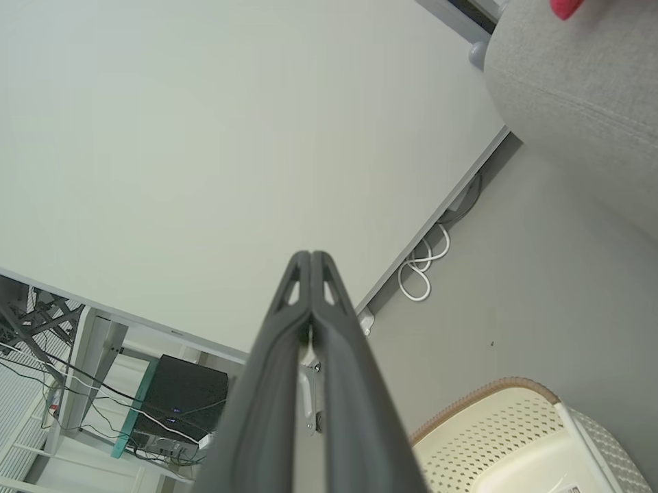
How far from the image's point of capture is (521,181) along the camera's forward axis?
698 mm

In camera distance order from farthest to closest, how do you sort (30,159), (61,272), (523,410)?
(61,272) > (30,159) > (523,410)

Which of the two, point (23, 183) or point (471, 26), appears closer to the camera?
point (471, 26)

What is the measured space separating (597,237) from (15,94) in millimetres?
1042

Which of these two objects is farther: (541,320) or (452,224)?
(452,224)

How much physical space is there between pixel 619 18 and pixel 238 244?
2.373 feet

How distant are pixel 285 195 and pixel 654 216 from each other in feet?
1.988

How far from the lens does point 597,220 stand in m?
0.531

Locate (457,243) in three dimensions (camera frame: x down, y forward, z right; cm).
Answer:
(-0.7, 79.9, 30.1)

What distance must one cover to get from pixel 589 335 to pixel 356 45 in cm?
59.4

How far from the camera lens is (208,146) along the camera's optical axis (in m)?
0.661

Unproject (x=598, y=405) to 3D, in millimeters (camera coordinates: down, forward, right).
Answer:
(207, 434, 351)

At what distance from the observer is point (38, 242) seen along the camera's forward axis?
29.02 inches

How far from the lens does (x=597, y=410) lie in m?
0.432

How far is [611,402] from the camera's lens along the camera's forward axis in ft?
1.385

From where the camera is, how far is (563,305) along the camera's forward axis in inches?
20.72

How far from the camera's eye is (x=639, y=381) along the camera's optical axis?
1.329 ft

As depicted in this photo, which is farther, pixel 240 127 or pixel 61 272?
pixel 61 272

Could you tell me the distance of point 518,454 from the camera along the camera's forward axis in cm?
47.4

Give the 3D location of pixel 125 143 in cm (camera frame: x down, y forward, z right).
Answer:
(-20.7, 64.1, -40.9)

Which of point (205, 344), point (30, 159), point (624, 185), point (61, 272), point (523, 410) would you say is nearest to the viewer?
point (624, 185)

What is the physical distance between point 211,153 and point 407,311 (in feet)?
1.956

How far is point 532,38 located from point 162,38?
1.848 ft
